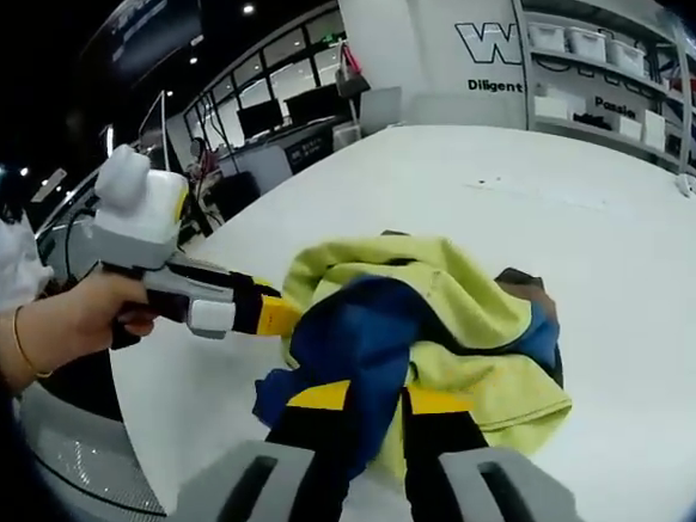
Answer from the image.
> Distance of the garment at (455,318) from the lens? Answer in centimetres. Round it.
about 13 centimeters
> Seen from the camera, which is farther off, the spot at (355,81) or the spot at (194,379)?
the spot at (355,81)
> How far does the camera sit from the spot at (378,129)? Answer in centimetres. Round it.
about 203 centimeters
> Let me know the depth of the spot at (339,117). Answer in centimetres. Round it.
about 217 centimeters
> I want to know how far the spot at (254,351) is from the camera. Answer in centimetres. Round it.
about 22 centimeters
